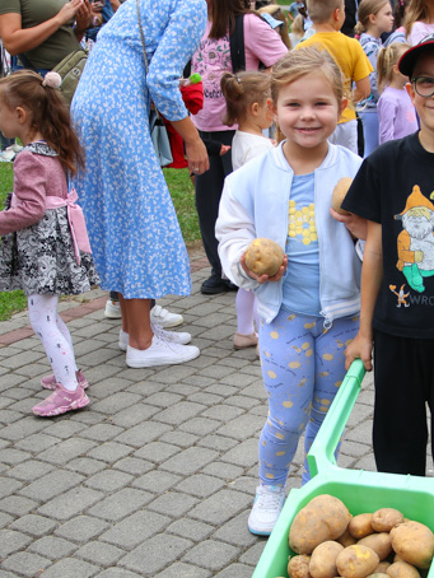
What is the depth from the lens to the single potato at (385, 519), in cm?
242.4
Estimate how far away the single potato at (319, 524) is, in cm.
239.8
